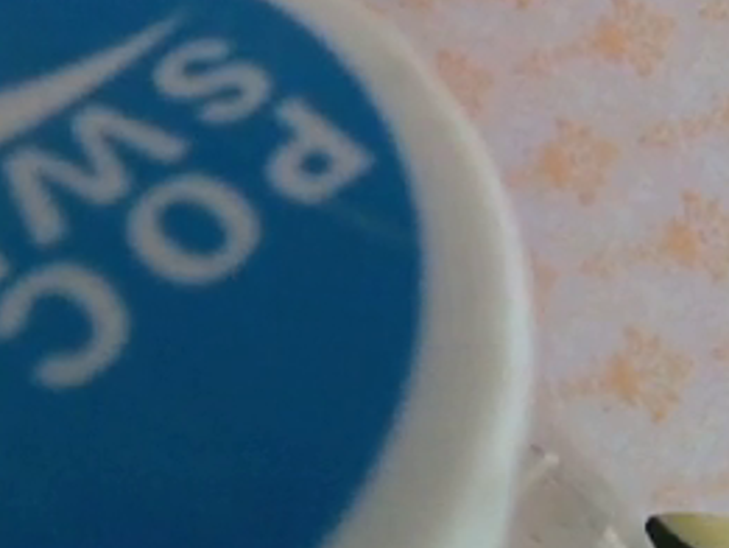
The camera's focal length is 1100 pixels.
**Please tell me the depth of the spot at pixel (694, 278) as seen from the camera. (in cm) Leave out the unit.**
69.5

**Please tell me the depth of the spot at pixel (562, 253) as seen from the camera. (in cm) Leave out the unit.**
71.3

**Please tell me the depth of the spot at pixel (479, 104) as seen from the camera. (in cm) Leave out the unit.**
74.4

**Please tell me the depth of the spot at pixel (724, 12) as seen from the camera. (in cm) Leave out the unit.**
72.3

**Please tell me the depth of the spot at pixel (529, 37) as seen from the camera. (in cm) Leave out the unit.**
74.5

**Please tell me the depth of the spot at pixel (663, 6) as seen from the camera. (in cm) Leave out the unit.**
73.2

